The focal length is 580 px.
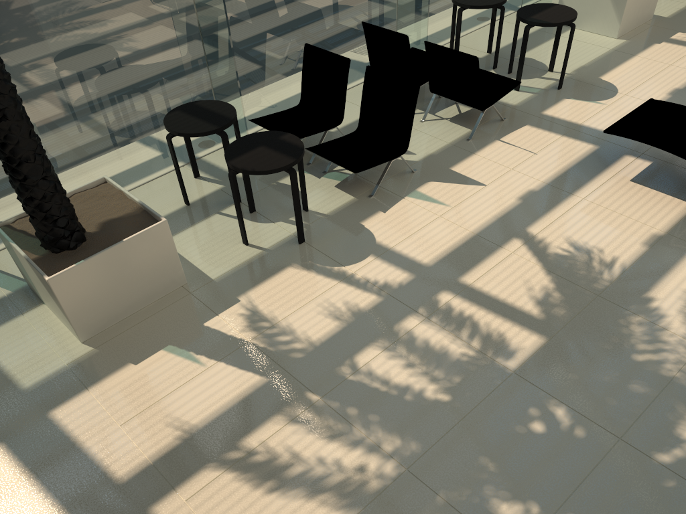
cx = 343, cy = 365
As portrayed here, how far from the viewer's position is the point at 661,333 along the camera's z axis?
4.37 m

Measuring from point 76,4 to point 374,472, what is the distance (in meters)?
4.58

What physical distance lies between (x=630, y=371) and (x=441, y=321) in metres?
1.39

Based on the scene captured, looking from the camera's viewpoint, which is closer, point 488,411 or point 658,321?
point 488,411

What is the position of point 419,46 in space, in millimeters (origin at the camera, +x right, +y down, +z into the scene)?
(963, -4044, 7396)

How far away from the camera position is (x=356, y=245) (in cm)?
528

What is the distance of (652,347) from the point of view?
14.0 feet

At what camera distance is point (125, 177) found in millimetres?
5981

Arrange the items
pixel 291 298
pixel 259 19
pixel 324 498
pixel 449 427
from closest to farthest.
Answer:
pixel 324 498, pixel 449 427, pixel 291 298, pixel 259 19

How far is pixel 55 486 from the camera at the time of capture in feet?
12.3

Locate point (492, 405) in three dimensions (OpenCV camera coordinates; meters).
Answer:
(1.02, 0.28, 4.00)

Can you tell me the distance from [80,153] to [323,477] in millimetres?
4055

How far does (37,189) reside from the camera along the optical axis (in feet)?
13.2

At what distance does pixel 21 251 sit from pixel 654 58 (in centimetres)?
791

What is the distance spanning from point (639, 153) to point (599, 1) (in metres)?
3.43

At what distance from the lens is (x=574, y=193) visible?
5650 mm

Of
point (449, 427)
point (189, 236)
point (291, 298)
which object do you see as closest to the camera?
point (449, 427)

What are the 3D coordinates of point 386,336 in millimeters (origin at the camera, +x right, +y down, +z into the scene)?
(338, -225, 4494)

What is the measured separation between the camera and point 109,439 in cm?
397

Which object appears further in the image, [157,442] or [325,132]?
[325,132]

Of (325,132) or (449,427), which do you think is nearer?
(449,427)

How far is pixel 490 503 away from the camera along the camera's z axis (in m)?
3.51

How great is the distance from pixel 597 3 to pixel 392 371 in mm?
7045
